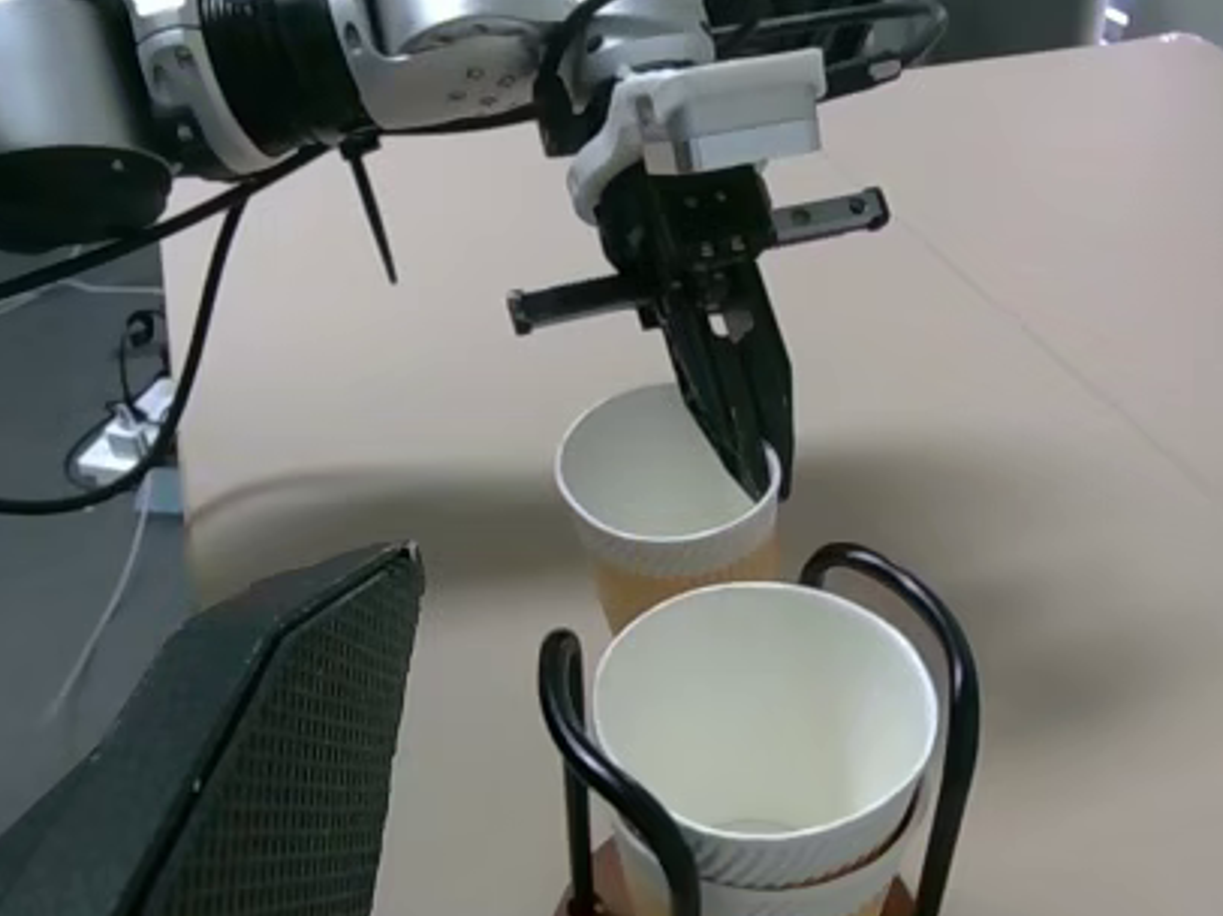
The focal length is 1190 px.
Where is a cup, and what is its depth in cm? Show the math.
Location: (769, 709)
Endpoints: (680, 597), (877, 852)
Apparent size = √((877 - 680)² + (852 - 597)²) = 322 px
Physical size ≈ 7.0 cm
Depth = focal length · physical size / apparent size = 1190 · 7.0 / 322 = 25.9 cm
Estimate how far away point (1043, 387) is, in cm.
53.3
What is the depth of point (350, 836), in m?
0.084
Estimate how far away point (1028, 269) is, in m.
0.622
